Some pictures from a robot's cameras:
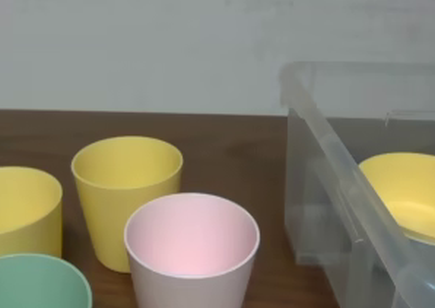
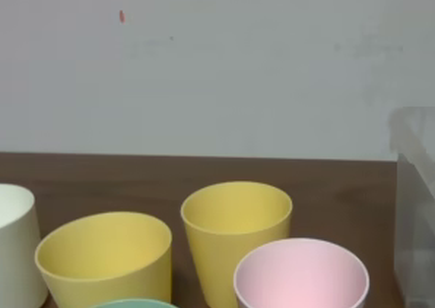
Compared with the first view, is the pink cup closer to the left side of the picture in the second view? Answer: no
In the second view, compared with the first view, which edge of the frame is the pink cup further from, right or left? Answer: left
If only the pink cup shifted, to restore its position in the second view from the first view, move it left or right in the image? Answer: right
